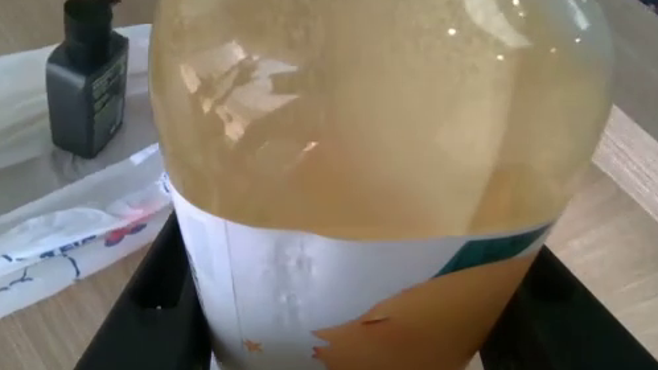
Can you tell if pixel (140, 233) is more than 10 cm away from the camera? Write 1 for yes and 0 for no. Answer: 1
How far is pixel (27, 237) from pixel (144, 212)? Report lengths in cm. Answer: 7.6 cm
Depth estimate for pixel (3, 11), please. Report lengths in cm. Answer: 37.1 cm
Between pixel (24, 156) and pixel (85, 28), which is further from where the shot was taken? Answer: Pixel (24, 156)
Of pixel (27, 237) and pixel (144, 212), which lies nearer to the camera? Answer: Pixel (27, 237)
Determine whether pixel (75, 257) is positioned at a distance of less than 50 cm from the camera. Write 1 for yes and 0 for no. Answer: 1
